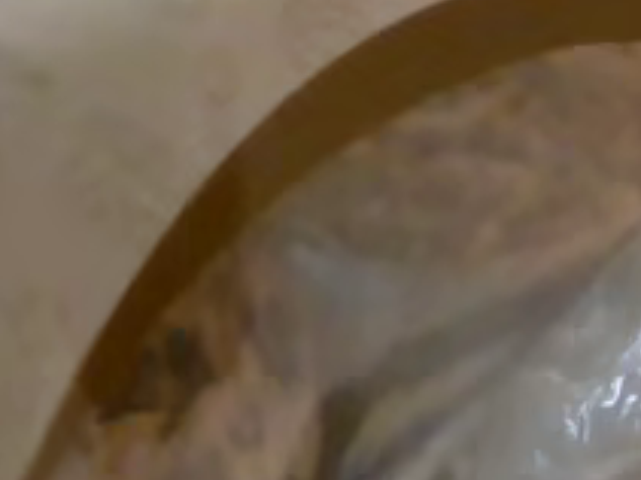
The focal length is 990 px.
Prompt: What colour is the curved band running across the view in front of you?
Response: Brown

Prompt: What is the depth value of the point at [92, 195]?
Response: 9.1 cm.

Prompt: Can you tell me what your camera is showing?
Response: A blurry close-up of a curved brown band, with a plain pale beige surface on one side and a mottled brownish and greyish area with shiny highlights on the other.

Prompt: How far does the spot at [317, 147] lie from the point of view of this shot?
Response: 9.0 cm.

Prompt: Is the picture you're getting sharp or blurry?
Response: Blurry

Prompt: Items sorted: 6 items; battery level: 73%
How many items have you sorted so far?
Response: 6 items

